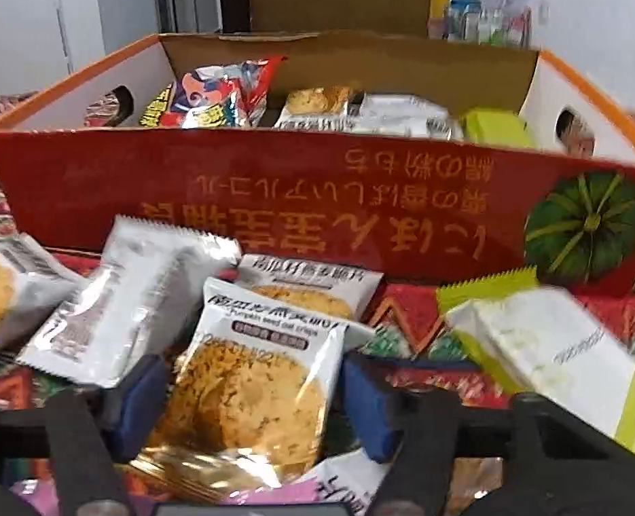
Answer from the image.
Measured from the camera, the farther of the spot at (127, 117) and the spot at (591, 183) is the spot at (127, 117).
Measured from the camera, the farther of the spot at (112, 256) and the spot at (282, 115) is the spot at (282, 115).
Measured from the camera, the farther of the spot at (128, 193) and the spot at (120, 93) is the spot at (120, 93).
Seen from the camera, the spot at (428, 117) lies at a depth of 34.9 centimetres.
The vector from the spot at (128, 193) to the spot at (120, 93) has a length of 15.8 centimetres.
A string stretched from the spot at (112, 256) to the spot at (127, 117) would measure 17.2 centimetres.
